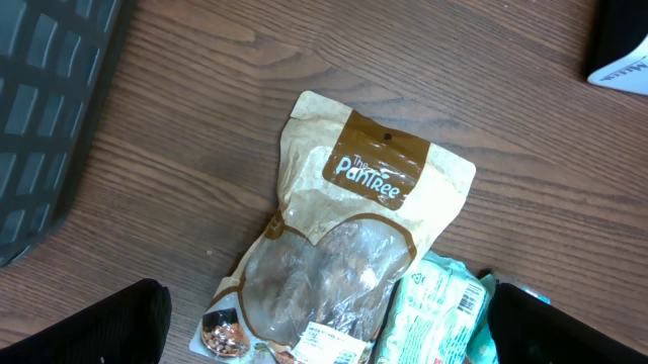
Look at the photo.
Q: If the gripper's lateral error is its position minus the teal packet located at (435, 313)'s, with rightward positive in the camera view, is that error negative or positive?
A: negative
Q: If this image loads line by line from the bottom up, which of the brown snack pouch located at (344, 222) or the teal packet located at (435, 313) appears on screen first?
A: the teal packet
